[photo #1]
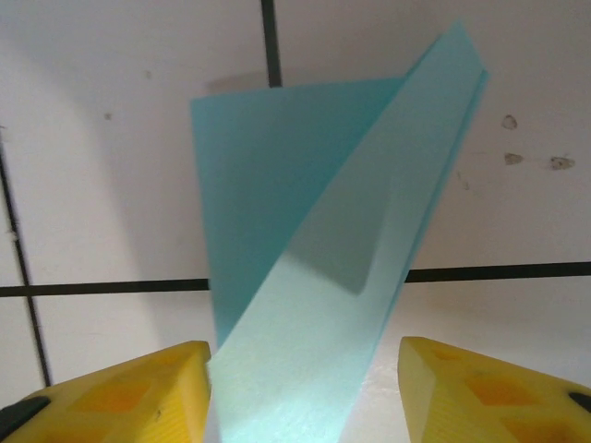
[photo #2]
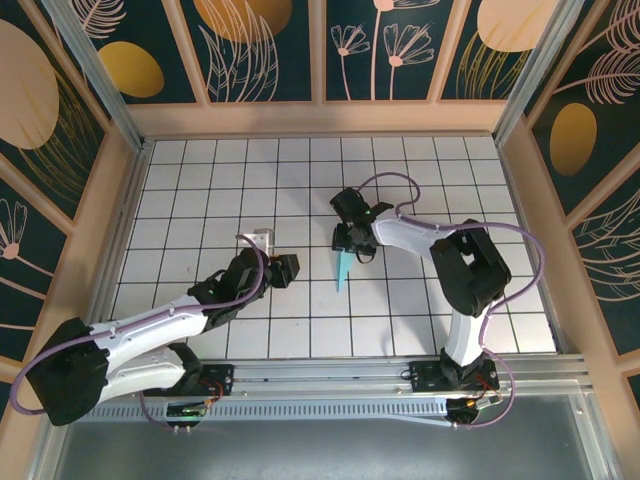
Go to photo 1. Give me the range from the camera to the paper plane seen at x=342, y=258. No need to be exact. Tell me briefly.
The depth is 11 cm.
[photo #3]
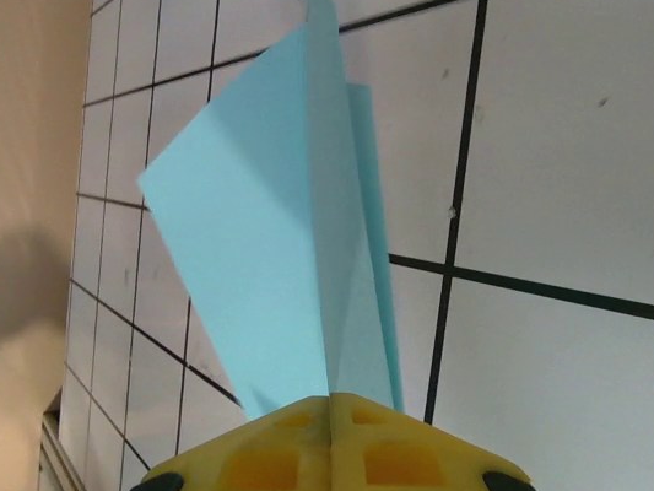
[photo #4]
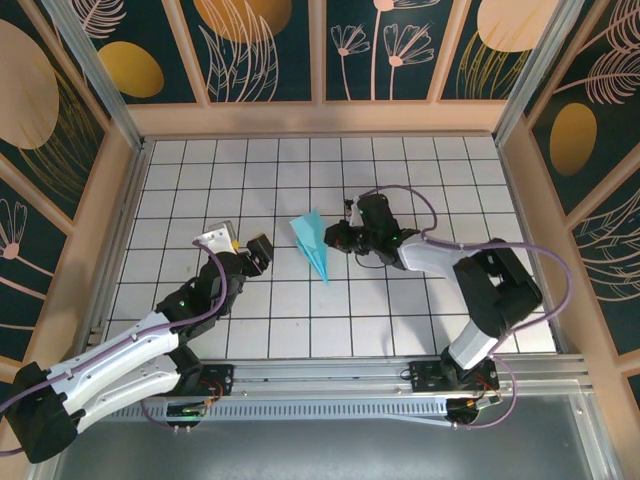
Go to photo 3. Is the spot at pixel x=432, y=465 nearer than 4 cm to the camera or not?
no
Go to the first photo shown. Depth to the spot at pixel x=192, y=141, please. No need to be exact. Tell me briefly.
That's 11 cm.
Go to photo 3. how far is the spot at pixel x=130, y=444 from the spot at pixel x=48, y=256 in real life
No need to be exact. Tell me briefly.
Roughly 32 cm in a straight line.
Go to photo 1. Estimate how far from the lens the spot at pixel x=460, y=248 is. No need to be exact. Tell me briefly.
I'd estimate 10 cm.
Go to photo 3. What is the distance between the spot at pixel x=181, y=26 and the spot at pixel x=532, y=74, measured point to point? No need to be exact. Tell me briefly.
28 cm
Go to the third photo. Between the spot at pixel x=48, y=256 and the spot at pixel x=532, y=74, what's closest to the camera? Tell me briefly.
The spot at pixel x=532, y=74 is nearer.
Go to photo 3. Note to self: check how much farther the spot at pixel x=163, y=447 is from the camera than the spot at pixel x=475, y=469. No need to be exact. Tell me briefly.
Just about 29 cm.
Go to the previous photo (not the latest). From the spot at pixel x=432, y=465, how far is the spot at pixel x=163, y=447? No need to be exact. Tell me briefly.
About 34 cm.
